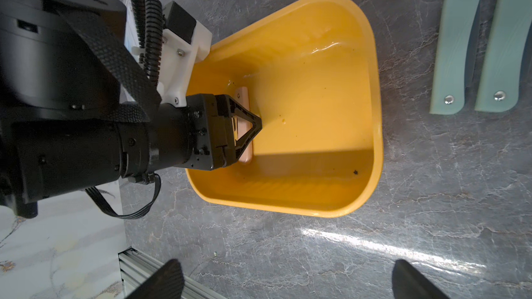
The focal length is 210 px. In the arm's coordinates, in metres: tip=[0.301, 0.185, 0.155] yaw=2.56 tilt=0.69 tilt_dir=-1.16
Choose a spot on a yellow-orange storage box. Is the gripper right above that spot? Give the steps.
Yellow-orange storage box: at (376, 98)
Going straight down, the gripper lands at: (346, 212)
Offset right in the image ≈ 0.017 m
Offset up in the image ≈ 0.078 m
Image right, in the arm's axes = (cos(yaw), sin(yaw)) = (cos(2.56), sin(2.56)) = (-0.836, 0.549)
Image up, in the arm's axes = (-sin(yaw), cos(yaw)) = (-0.549, -0.836)
Move = offset right × image right + offset up × image up = 0.017 × (-0.836, 0.549) + 0.078 × (-0.549, -0.836) = (-0.057, -0.056) m
Target = tip + move = (0.301, 0.185) + (-0.057, -0.056) = (0.244, 0.129) m
Distance to move = √((-0.057)² + (-0.056)²) = 0.080 m
Lined up (within 0.02 m)? 0.080 ≥ 0.02, so no
